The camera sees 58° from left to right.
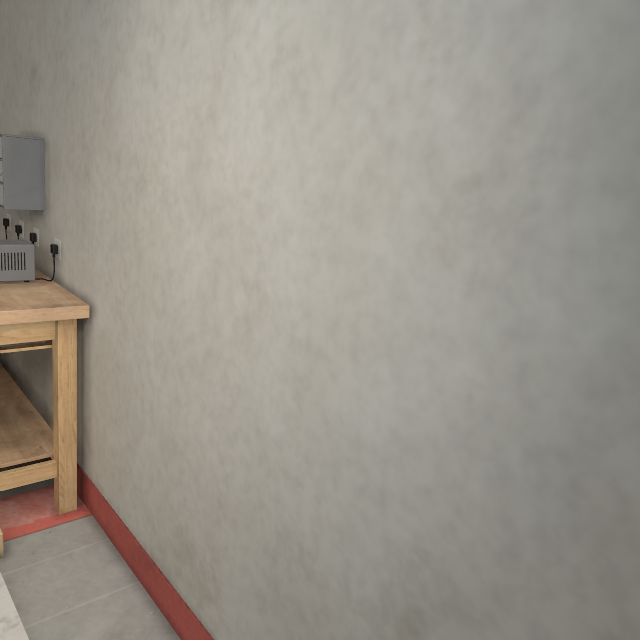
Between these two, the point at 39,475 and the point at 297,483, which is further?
the point at 39,475

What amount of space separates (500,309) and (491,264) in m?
0.068

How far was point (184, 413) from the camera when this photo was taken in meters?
1.651

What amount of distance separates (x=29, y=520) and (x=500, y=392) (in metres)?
2.115

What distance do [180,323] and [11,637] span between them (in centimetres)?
101.7

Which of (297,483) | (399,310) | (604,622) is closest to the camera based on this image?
(604,622)

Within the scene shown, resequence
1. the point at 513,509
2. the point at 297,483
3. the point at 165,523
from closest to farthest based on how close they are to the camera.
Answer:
the point at 513,509 < the point at 297,483 < the point at 165,523

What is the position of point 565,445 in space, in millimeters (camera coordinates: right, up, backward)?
(338, -173, -788)

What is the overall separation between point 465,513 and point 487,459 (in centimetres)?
10.8

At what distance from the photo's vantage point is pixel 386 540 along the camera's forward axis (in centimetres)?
106.9

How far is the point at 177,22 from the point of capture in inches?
58.49

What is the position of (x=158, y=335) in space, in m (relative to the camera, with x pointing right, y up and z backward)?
(-0.490, -0.047, -1.736)

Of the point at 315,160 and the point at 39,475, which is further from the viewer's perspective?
the point at 39,475

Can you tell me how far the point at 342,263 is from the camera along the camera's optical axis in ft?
3.588

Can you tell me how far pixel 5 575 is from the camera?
1.970 m

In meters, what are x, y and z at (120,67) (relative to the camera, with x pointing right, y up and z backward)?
(-0.619, 0.783, -1.774)

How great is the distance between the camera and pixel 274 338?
4.209ft

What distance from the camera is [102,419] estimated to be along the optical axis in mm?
2172

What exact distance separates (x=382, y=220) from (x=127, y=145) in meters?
1.117

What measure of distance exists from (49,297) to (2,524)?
90.6 centimetres

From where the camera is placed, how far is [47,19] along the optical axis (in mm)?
2247

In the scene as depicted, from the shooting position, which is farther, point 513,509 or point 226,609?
point 226,609

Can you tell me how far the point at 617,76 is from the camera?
2.285 feet
